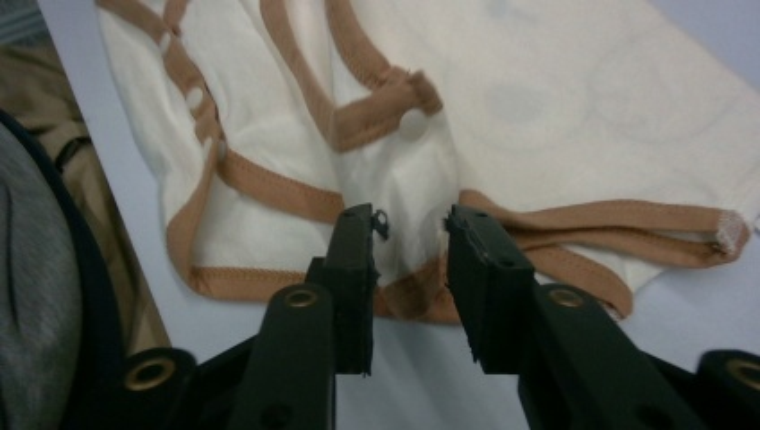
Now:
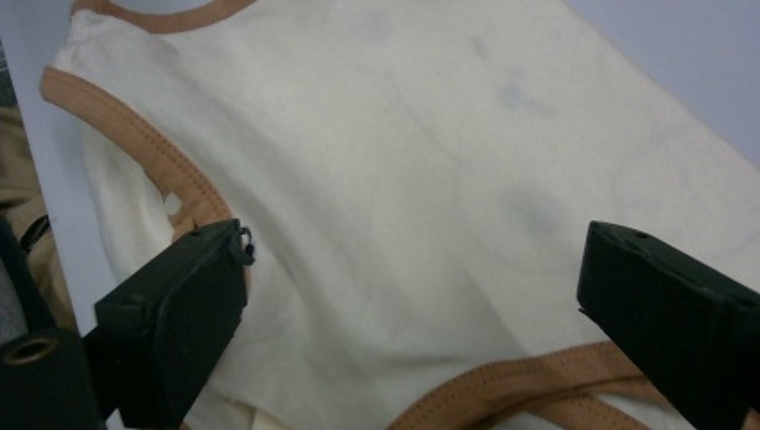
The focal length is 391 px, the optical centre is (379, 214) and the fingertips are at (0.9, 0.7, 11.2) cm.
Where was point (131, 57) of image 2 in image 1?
out of view
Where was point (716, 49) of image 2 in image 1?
out of view
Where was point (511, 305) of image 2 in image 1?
[494, 177]
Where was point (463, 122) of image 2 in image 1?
[453, 29]
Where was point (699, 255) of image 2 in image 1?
[664, 137]
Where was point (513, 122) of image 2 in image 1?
[498, 28]
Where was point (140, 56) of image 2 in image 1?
out of view
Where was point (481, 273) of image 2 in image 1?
[467, 152]
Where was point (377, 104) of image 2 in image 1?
[375, 15]
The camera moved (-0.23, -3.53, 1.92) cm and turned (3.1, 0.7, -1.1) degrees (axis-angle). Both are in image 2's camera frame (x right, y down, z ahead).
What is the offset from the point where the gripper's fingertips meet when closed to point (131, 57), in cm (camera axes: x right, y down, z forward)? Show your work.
In image 1: out of view, so can't triangulate
Depth ≈ 15.7 cm
Right of the camera ≈ -10.1 cm
Down from the camera ≈ -6.4 cm
From the fingertips = (right, down, depth) − fingertips = (-10.1, -6.4, 15.7) − (0.9, 0.7, 11.2) = (-11.0, -7.1, 4.5) cm
Between the fingers? no
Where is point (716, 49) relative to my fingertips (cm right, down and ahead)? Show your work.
In image 1: out of view, so can't triangulate
Depth ≈ 18.3 cm
Right of the camera = (x − centre x) × depth ÷ focal length = (716 − 379) × 18.3 ÷ 391 = 15.8 cm
Down from the camera = (y − centre y) × depth ÷ focal length = (49 − 214) × 18.3 ÷ 391 = -7.7 cm
From the fingertips = (right, down, depth) − fingertips = (15.8, -7.7, 18.3) − (0.9, 0.7, 11.2) = (14.9, -8.4, 7.1) cm
Between the fingers? no
